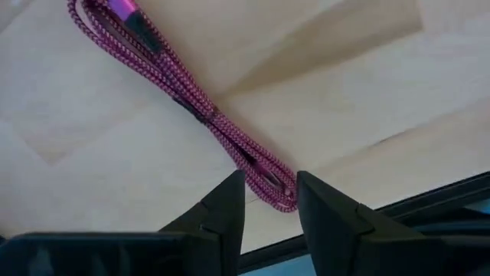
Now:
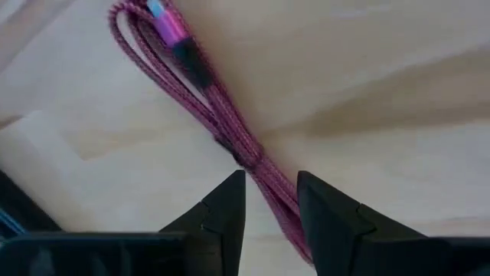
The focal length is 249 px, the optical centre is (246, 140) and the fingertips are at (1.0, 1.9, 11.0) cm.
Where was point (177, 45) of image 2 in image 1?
[129, 17]
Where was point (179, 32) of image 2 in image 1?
[130, 5]
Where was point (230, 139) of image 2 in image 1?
[187, 99]
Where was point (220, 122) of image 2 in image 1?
[177, 85]
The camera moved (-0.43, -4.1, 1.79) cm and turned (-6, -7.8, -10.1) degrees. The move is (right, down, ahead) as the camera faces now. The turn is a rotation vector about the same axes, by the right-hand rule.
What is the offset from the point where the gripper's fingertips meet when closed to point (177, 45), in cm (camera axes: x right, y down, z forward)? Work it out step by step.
In image 1: (129, 17)
Lens distortion: small
Without the rotation = (129, 17) rotated by (6, 7.8, 10.1) degrees = (188, -27)
Shift in y = -27 - 45 = -72 px
Pixels from centre = -27 - 140 = -167 px
Depth = (focal length * move down - pixels from centre * move ahead) / shift = (249 * (-4.1) - (-167) * 1.79) / (-72) = (-1020.9 - (-298.93)) / (-72) = -721.97 / (-72) = 10.0 cm
Right of the camera = (x - centre x) * depth / focal length = (177 - 246) * 10.0 / 249 = -2.8 cm
Down from the camera = (y - centre y) * depth / focal length = (45 - 140) * 10.0 / 249 = -3.8 cm
From the fingertips = (right, down, depth) - fingertips = (-2.8, -3.8, 10.0) - (1.0, 1.9, 11.0) = (-3.8, -5.7, -1.0) cm
Is that point where the fingertips would close? no
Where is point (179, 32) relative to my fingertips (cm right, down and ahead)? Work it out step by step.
In image 1: (130, 5)
Lens distortion: small
Without the rotation = (130, 5) rotated by (6, 7.8, 10.1) degrees = (190, -39)
Shift in y = -39 - 32 = -71 px
Pixels from centre = -39 - 140 = -179 px
Depth = (focal length * move down - pixels from centre * move ahead) / shift = (249 * (-4.1) - (-179) * 1.79) / (-71) = (-1020.9 - (-320.41)) / (-71) = -700.49 / (-71) = 9.9 cm
Right of the camera = (x - centre x) * depth / focal length = (179 - 246) * 9.9 / 249 = -2.7 cm
Down from the camera = (y - centre y) * depth / focal length = (32 - 140) * 9.9 / 249 = -4.3 cm
From the fingertips = (right, down, depth) - fingertips = (-2.7, -4.3, 9.9) - (1.0, 1.9, 11.0) = (-3.7, -6.2, -1.1) cm
Is that point where the fingertips would close? no
